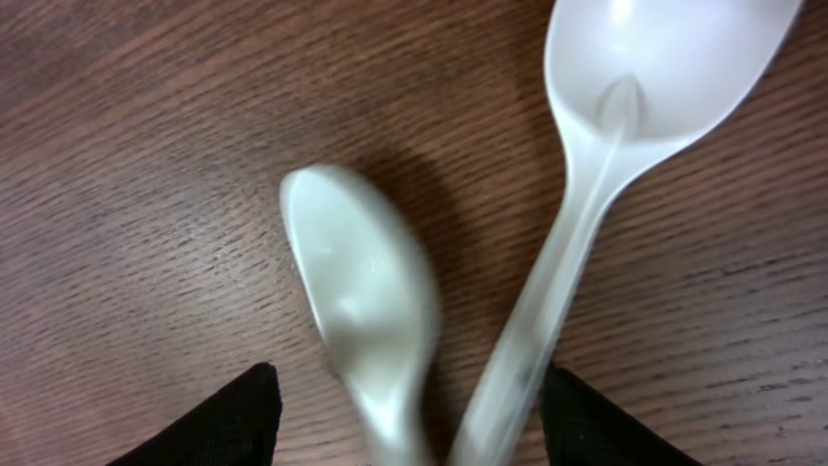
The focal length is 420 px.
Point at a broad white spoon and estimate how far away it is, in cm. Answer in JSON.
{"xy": [360, 259], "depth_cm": 9.9}
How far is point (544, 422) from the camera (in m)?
0.094
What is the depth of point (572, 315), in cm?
9.4
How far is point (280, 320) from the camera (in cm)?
11.0
